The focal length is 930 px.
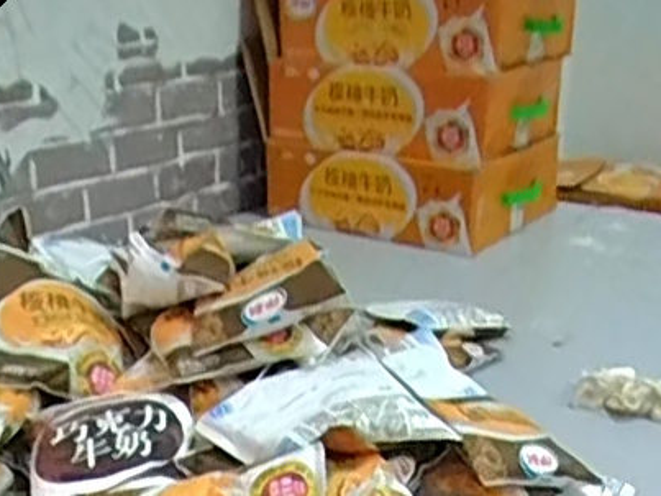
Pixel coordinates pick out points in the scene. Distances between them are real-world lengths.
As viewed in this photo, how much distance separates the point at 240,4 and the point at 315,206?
0.274 meters

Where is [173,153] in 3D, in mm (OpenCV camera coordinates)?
(-191, -115, 1137)

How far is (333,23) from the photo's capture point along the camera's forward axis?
3.710ft

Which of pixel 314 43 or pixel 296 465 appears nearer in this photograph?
pixel 296 465

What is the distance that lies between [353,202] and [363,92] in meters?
0.134

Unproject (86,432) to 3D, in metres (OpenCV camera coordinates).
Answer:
(-0.137, 0.103, 0.526)

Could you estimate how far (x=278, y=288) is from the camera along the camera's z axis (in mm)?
579

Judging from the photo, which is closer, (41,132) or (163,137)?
(41,132)

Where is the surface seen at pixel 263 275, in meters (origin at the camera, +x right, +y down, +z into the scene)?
(-0.044, 0.018, 0.611)

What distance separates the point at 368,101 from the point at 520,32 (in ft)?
0.640

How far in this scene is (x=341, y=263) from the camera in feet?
3.914

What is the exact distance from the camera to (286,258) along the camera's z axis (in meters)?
0.620

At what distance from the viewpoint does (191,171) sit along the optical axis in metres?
1.163

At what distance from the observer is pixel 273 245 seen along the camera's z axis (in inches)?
27.49

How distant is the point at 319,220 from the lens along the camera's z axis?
1186mm

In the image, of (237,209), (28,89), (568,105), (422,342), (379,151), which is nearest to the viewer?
(422,342)

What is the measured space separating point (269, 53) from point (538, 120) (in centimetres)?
35.0

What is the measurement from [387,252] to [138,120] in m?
0.332

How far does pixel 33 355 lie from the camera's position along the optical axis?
1.900 feet

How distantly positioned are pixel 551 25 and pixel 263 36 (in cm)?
36.1

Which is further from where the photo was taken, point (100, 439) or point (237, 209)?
point (237, 209)

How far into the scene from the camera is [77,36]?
986 millimetres

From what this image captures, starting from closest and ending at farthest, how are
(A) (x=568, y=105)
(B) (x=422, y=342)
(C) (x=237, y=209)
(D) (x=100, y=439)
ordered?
(D) (x=100, y=439)
(B) (x=422, y=342)
(C) (x=237, y=209)
(A) (x=568, y=105)
